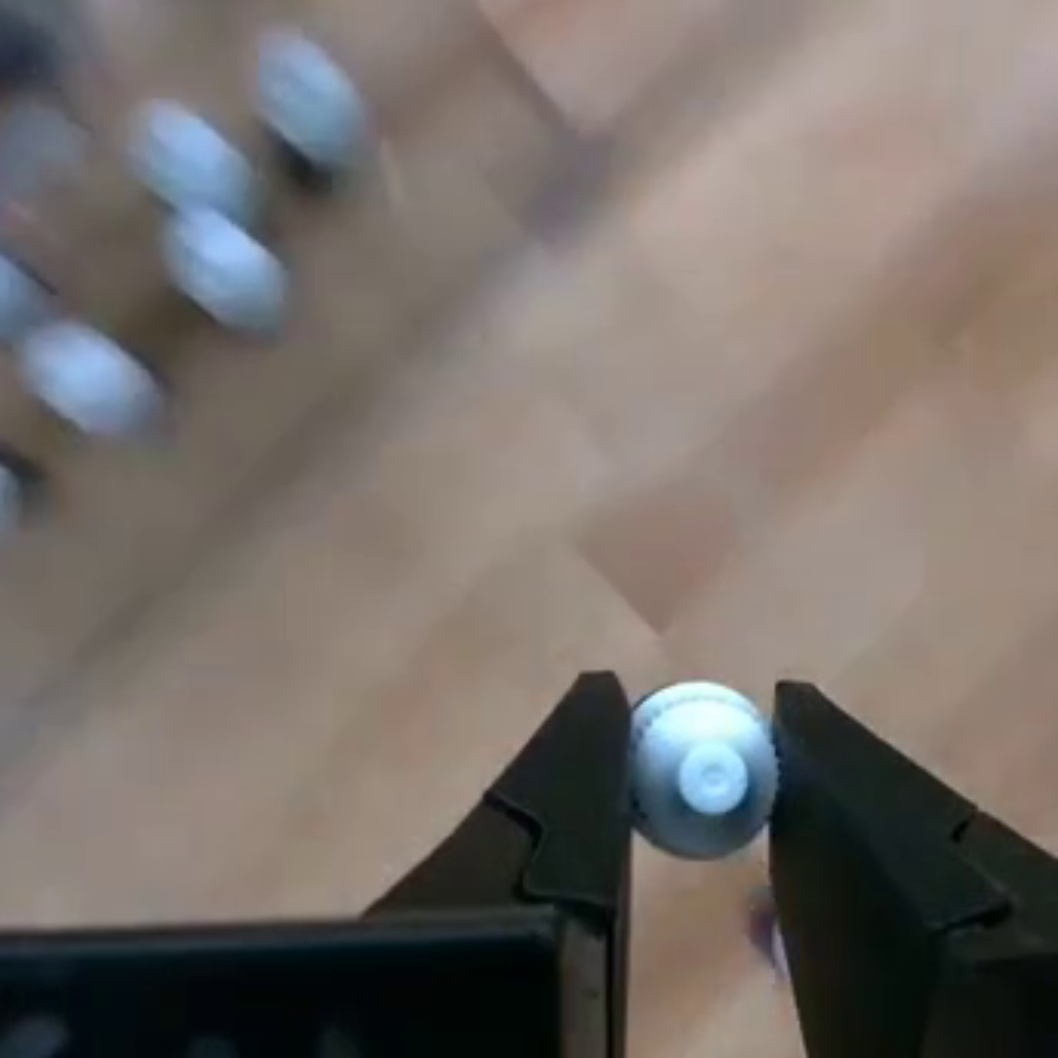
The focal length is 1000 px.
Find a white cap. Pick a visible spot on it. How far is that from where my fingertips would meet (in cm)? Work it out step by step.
Where the fingertips would meet: at (727, 736), depth ≈ 11.0 cm
White cap: at (90, 382), depth ≈ 19.1 cm
Ahead = object depth - fingertip depth = 19.1 - 11.0 = 8.1 cm
Right of the fingertips ≈ -11.5 cm
Down from the fingertips ≈ -5.4 cm
Straight-line distance = √(ahead² + right² + down²) = √(8.1² + (-11.5)² + (-5.4)²) = 15.1 cm
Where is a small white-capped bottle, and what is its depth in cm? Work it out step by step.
Pixel: (705, 755)
Edges: (704, 684), (704, 856)
Apparent span = 856 - 684 = 172 px
True span ≈ 1.8 cm
Distance = focal length × true span / apparent span = 1000 × 1.8 / 172 = 10.5 cm
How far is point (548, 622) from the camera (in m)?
0.257
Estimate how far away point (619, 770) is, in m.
0.082
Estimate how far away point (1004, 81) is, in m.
0.282
